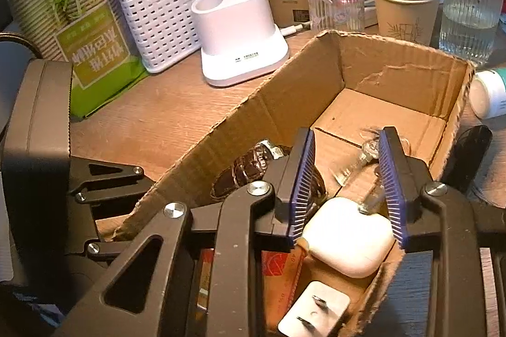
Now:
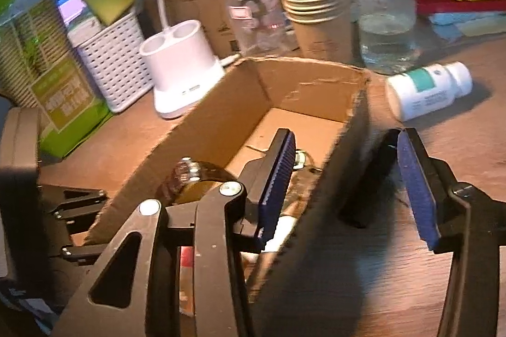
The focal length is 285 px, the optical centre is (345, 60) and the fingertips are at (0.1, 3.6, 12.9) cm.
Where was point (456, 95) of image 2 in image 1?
out of view
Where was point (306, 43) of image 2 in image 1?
[390, 24]
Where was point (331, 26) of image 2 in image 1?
[420, 9]
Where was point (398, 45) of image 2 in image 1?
[477, 40]
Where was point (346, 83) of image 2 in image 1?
[442, 73]
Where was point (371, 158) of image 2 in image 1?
[457, 153]
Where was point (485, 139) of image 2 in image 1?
out of view
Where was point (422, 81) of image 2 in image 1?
out of view
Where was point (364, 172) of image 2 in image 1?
[453, 167]
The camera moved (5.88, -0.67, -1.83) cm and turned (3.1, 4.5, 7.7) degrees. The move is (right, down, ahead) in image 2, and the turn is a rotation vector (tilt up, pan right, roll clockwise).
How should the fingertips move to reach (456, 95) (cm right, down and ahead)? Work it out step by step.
Match in image 1: out of view, so can't triangulate
Depth by eye ≈ 25.0 cm
Right of the camera ≈ 10.4 cm
Down from the camera ≈ 3.2 cm
Offset = (right, down, depth) − fingertips = (10.4, 3.2, 25.0) − (0.1, 3.6, 12.9) = (10.3, -0.4, 12.1) cm
If I closed now, would that point be between the fingertips? no
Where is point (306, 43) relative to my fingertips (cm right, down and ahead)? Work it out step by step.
Match in image 1: (390, 24)
Lens distortion: small
Without the rotation = (390, 24) rotated by (-3.1, -4.5, -7.7) degrees = (363, 36)
Parallax in x = 363 − 306 = 57 px
Pixels from centre = 363 − 345 = 18 px
Depth = (focal length × move right − pixels from centre × move ahead) ÷ parallax = (285 × 5.88 − 18 × (-1.83)) ÷ 57 = (1675.8 − (-32.94)) ÷ 57 = 1708.74 ÷ 57 = 30.0 cm
Right of the camera = (x − centre x) × depth ÷ focal length = (306 − 345) × 30.0 ÷ 285 = -4.1 cm
Down from the camera = (y − centre y) × depth ÷ focal length = (43 − 60) × 30.0 ÷ 285 = -1.8 cm
Offset = (right, down, depth) − fingertips = (-4.1, -1.8, 30.0) − (0.1, 3.6, 12.9) = (-4.2, -5.4, 17.1) cm
If I closed now, would that point be between the fingertips? no
